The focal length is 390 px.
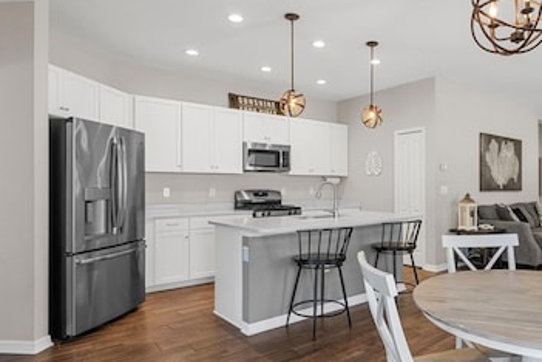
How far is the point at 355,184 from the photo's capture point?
21.2 feet

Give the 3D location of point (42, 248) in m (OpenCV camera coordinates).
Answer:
(-1.62, 0.51, 3.36)

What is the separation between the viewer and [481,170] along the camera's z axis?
563cm

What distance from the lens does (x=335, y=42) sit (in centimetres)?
416

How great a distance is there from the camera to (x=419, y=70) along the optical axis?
4934mm

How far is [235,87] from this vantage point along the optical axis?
19.9ft

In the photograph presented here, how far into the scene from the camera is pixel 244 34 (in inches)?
164

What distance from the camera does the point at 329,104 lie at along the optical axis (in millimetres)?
6860

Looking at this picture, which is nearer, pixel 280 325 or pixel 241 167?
pixel 280 325

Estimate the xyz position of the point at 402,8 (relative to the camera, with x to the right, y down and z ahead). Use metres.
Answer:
(1.15, -1.48, 3.28)

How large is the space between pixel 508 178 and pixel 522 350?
6004 millimetres

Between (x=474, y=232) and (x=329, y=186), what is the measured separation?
255 centimetres

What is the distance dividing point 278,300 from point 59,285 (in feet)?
5.57

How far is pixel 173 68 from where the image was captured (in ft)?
18.1

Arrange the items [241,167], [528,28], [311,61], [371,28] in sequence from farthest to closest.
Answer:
[241,167] → [311,61] → [371,28] → [528,28]

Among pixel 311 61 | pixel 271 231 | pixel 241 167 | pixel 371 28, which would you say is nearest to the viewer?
pixel 271 231

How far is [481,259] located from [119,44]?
5.36m

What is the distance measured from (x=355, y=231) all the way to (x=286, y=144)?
2.47 metres

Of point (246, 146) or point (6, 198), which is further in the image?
point (246, 146)

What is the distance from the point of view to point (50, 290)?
11.6 ft

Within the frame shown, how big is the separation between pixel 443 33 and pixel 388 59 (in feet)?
3.06

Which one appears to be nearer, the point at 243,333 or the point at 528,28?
the point at 528,28

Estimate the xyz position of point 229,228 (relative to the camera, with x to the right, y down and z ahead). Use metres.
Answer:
(-0.32, 0.42, 3.60)
